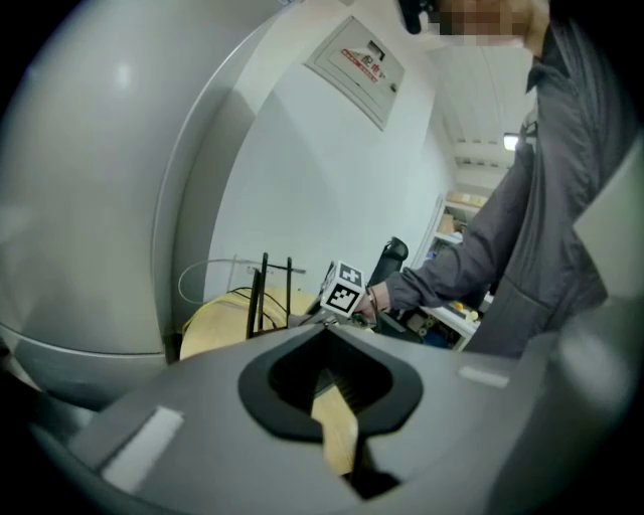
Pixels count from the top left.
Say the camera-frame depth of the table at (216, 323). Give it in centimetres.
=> It's about 31.6 cm away.
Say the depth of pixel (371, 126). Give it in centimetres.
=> It's about 56.8 cm away.
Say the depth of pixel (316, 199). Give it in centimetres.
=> It's about 58.7 cm away.
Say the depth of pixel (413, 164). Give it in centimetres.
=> It's about 78.3 cm away.
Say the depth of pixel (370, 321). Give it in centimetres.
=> It's about 32.6 cm away.
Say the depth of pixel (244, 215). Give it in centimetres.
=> It's about 47.8 cm away.
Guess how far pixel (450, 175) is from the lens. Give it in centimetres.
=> Looks like 169.0 cm.
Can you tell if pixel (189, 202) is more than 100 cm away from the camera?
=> No
